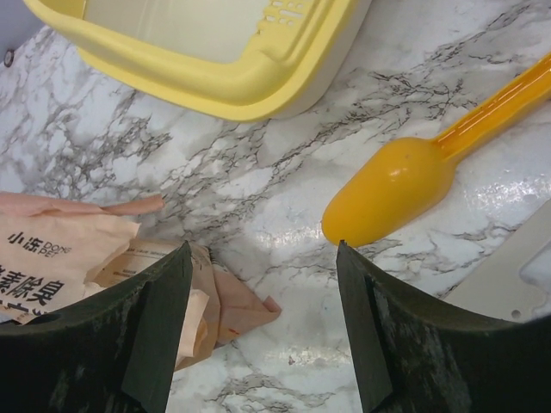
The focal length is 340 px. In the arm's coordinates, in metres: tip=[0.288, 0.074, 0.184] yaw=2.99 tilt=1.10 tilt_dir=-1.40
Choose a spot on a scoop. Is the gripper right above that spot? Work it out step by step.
Scoop: at (406, 178)
Going straight down, the gripper lands at: (373, 253)
Offset right in the image ≈ 0.039 m
Offset up in the image ≈ 0.052 m
Image right, in the arm's axes = (cos(yaw), sin(yaw)) = (cos(2.99), sin(2.99)) = (-0.989, 0.151)
Image up, in the arm's axes = (-sin(yaw), cos(yaw)) = (-0.151, -0.989)
Move = offset right * image right + offset up * image up = 0.039 * (-0.989, 0.151) + 0.052 * (-0.151, -0.989) = (-0.046, -0.046) m
Goal = tip + move = (0.288, 0.074) + (-0.046, -0.046) = (0.242, 0.028) m
Length of the move = sqrt((-0.046)^2 + (-0.046)^2) = 0.065 m
Lined up (within 0.02 m)? 0.065 >= 0.02, so no
